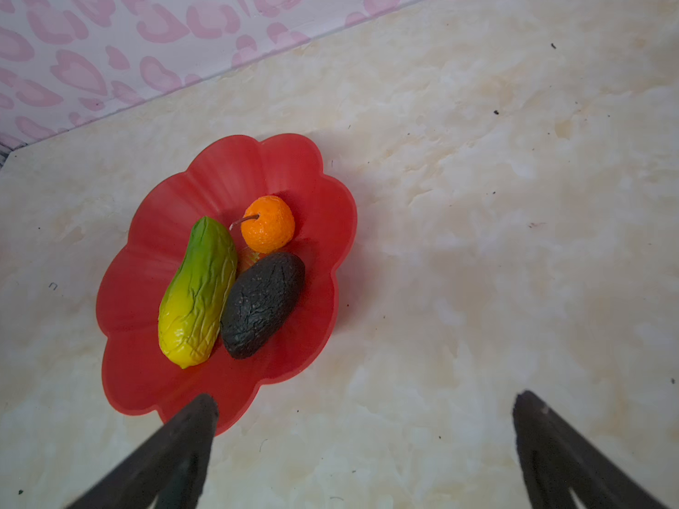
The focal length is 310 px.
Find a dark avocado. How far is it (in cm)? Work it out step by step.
Position in the image: (264, 293)
Opposite edges: (235, 283), (283, 322)
Apparent size = √((283 − 235)² + (322 − 283)²) = 62 px
True size ≈ 4.8 cm
Depth = focal length × true size / apparent size = 310 × 4.8 / 62 = 24.0 cm
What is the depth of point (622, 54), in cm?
29.1
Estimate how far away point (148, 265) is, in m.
0.313
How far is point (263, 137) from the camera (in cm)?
38.9
